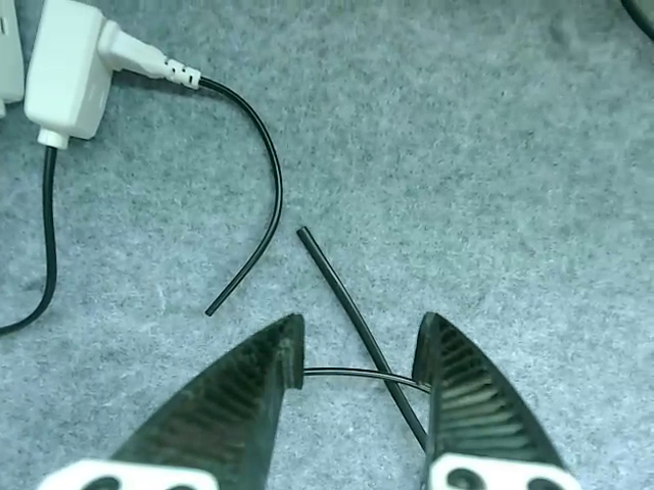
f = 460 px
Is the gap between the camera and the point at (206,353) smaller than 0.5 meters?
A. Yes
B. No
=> A.
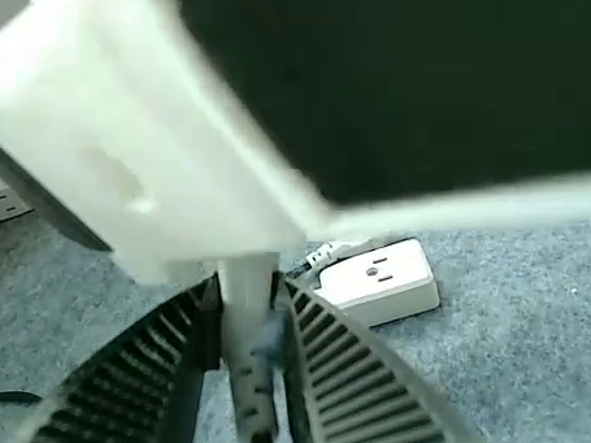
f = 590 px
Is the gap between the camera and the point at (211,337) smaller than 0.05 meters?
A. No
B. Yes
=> A.
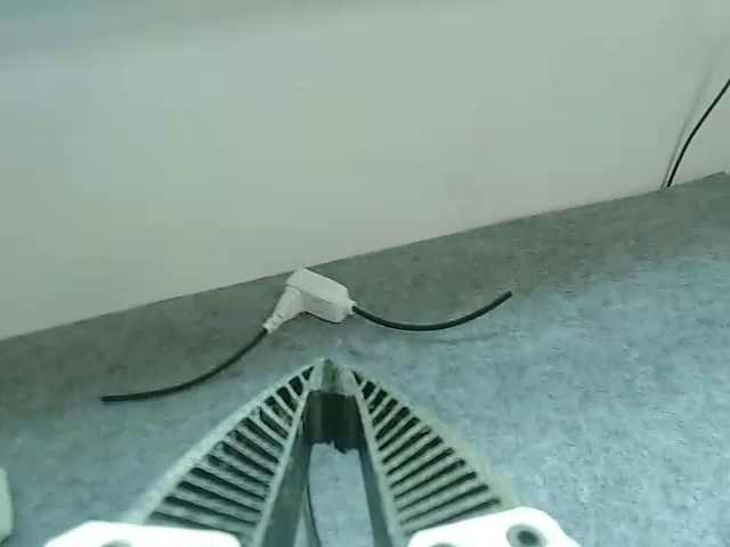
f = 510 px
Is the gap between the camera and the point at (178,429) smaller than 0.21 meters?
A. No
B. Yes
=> A.
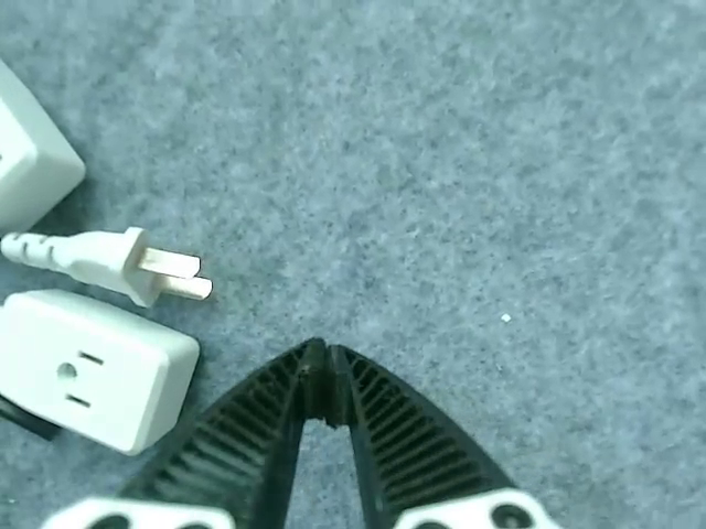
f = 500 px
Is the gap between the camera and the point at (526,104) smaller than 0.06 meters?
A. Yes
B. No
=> B.
